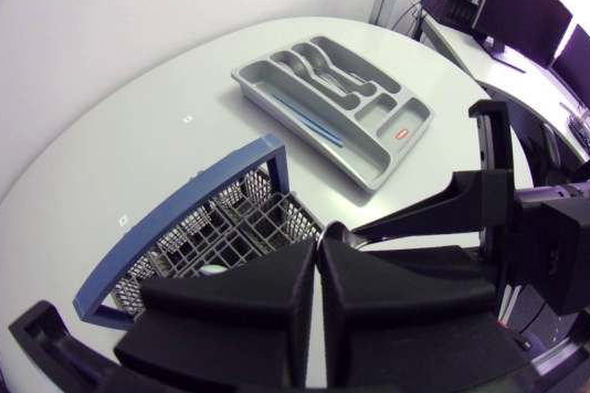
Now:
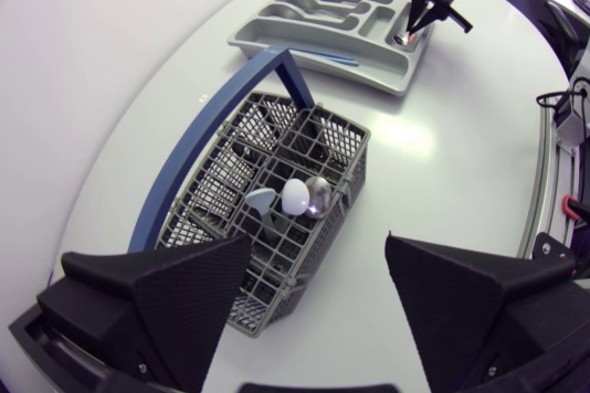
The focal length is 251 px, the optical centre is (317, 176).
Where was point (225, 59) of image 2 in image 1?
[222, 88]
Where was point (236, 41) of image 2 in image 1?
[239, 77]
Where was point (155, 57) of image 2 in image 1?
[159, 51]
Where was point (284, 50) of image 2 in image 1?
[281, 147]
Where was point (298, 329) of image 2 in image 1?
hidden
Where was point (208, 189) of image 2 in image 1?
[169, 232]
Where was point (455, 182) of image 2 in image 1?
hidden
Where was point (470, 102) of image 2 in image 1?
hidden
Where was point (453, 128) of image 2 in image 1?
hidden
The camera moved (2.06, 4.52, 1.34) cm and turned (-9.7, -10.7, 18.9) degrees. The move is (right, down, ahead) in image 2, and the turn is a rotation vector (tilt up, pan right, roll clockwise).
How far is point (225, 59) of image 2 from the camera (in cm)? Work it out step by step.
Same point in image 1: (222, 88)
Lens distortion: too large to triangulate
Estimated depth ≈ 49.2 cm
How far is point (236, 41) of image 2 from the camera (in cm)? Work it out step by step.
Same point in image 1: (239, 77)
Lens distortion: too large to triangulate
Estimated depth ≈ 42.0 cm
